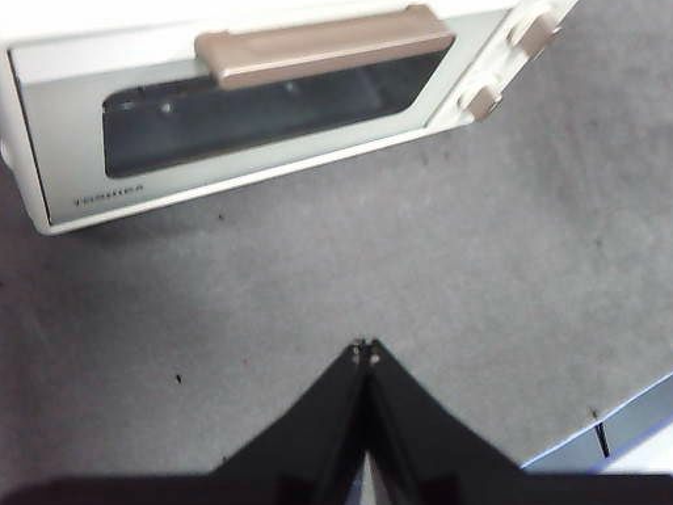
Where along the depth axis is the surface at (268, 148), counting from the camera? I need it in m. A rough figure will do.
about 0.41 m
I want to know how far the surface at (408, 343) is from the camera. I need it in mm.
about 450 mm
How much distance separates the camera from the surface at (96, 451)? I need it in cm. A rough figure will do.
about 36 cm
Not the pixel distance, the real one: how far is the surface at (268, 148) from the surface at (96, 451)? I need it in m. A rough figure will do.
about 0.22 m
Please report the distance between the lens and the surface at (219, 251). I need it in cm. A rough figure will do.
about 44 cm
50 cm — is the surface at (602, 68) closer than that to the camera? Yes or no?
no
